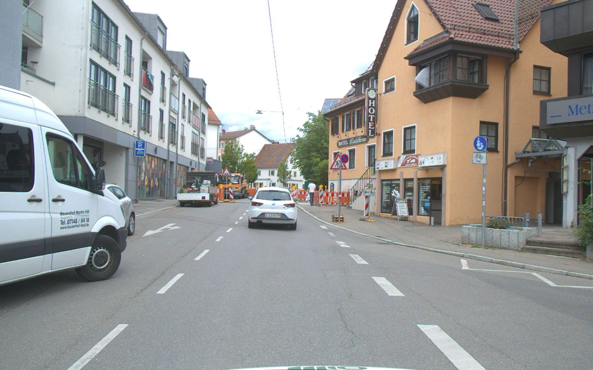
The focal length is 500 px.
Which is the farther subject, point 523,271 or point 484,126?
point 484,126

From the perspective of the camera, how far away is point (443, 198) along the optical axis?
2210 centimetres

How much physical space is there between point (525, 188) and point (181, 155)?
31775 mm

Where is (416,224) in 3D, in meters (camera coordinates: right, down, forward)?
(5.35, 1.86, 23.09)

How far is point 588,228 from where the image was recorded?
11.6 meters

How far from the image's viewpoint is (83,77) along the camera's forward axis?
2425 cm

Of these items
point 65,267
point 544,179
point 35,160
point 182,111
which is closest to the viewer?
point 35,160

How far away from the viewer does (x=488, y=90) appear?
21.7 m

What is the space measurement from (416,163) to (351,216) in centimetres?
472

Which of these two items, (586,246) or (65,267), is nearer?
(65,267)

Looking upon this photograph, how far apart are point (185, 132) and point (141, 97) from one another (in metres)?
14.9

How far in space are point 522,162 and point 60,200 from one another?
832 inches

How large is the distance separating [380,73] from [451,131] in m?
7.37

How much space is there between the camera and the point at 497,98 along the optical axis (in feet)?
74.6

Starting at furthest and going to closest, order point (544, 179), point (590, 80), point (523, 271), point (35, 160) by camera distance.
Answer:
point (544, 179)
point (590, 80)
point (523, 271)
point (35, 160)

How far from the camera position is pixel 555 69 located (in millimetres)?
23751

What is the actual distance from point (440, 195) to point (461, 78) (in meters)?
6.73

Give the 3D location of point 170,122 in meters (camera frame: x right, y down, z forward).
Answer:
(-10.91, -4.70, 41.42)

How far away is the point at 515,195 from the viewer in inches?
897

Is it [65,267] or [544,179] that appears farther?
[544,179]

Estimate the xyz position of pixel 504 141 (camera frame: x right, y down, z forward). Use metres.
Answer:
(9.27, -1.78, 22.81)

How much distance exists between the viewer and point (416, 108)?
24482 millimetres

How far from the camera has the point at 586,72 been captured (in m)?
15.7
